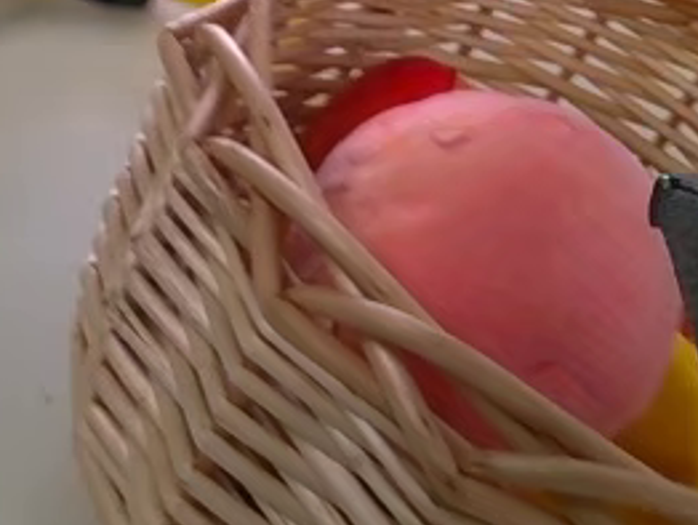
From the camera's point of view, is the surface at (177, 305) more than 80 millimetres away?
yes
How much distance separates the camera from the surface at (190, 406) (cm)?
17.9 centimetres
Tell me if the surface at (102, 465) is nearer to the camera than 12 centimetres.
no
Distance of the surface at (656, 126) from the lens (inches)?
11.8 inches
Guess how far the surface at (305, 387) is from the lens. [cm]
15.9 centimetres
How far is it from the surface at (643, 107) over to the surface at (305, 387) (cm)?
17.6 centimetres
